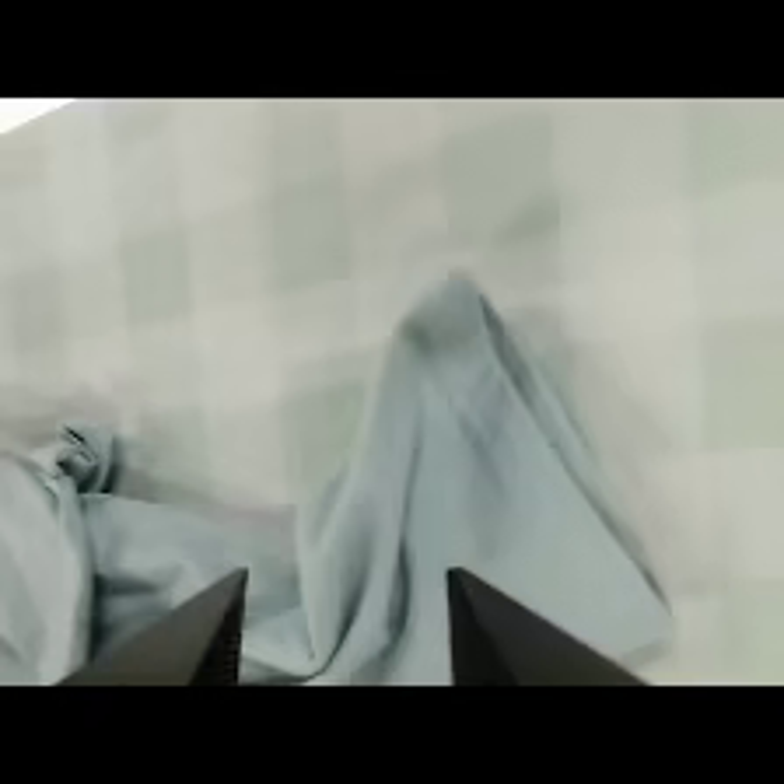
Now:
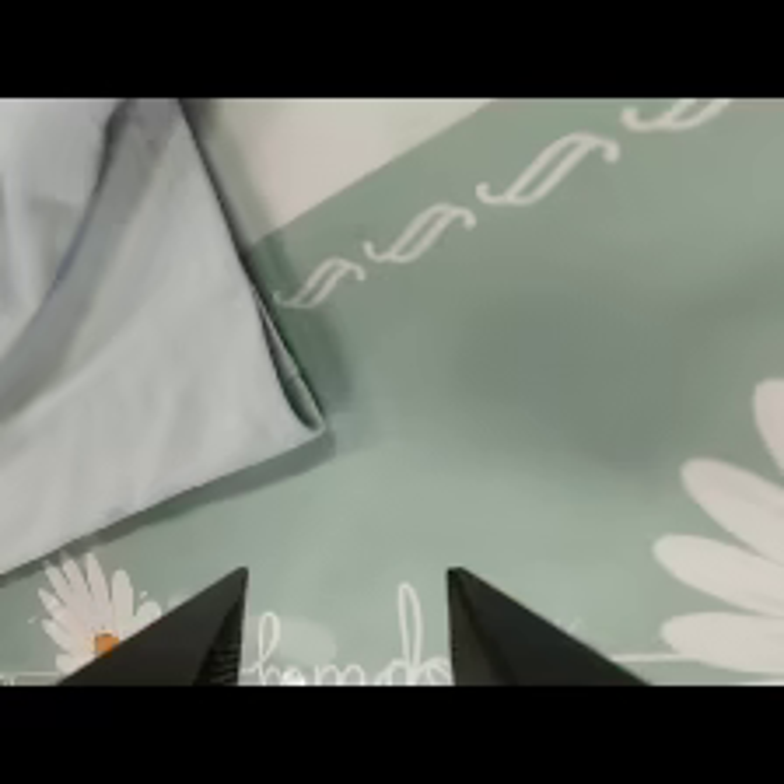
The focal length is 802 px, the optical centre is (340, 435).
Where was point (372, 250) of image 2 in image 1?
out of view
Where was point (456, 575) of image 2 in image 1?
on the gripper
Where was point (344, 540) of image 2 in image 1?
out of view
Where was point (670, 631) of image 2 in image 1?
out of view
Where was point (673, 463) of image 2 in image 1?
out of view
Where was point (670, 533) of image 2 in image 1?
out of view
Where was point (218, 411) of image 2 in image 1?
out of view
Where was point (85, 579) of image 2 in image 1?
out of view
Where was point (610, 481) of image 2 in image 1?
out of view
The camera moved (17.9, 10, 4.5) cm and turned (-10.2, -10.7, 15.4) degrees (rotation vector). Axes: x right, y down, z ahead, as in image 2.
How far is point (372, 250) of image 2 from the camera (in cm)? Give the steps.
Same point in image 1: out of view, so can't triangulate
Estimated depth ≈ 20.6 cm
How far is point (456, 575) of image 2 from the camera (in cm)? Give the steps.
Same point in image 1: it moves with the camera, so can't triangulate
Estimated depth ≈ 18.9 cm
